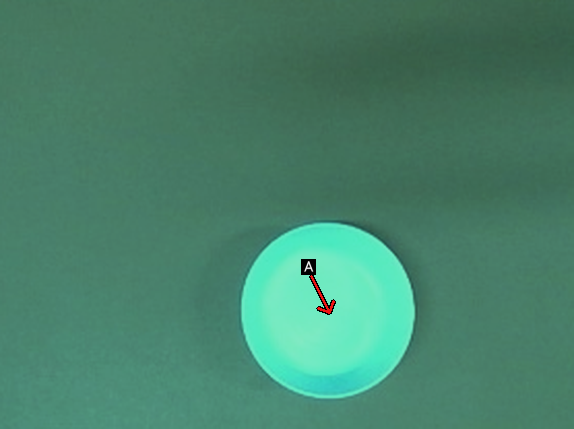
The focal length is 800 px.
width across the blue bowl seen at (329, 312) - 121 mm
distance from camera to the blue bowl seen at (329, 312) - 580 mm
